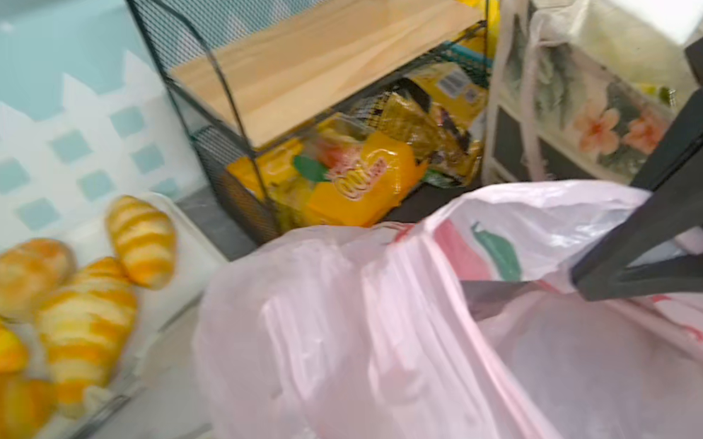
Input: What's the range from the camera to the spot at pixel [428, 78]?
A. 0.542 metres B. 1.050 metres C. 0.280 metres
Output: A. 0.542 metres
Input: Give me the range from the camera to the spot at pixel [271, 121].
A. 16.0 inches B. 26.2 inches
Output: A. 16.0 inches
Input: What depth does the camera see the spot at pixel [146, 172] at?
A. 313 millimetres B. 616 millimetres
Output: B. 616 millimetres
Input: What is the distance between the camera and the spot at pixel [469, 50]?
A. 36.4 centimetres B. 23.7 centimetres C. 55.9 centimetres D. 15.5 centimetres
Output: C. 55.9 centimetres
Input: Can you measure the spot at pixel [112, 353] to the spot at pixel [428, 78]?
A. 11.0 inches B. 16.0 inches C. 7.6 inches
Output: B. 16.0 inches
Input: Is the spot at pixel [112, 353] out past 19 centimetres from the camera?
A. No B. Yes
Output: B. Yes
